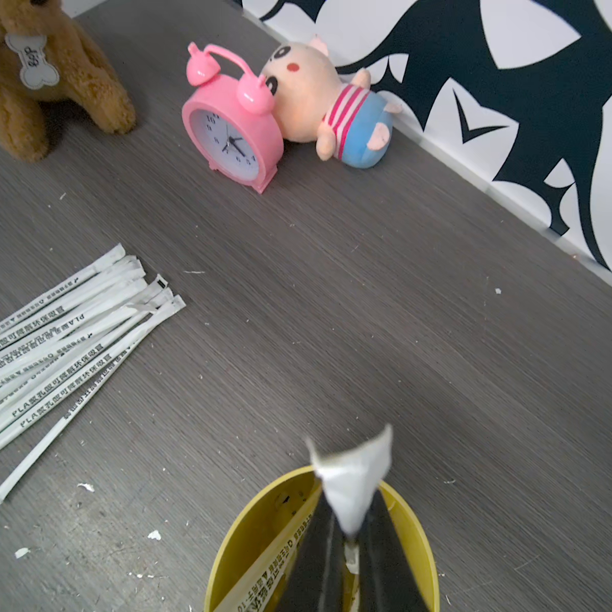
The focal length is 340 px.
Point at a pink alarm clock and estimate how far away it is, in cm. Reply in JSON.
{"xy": [231, 126], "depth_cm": 35.9}
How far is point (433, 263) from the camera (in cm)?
41.8
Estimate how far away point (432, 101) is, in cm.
45.8
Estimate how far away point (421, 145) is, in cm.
49.5
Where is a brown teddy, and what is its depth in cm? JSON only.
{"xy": [30, 56], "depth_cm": 35.0}
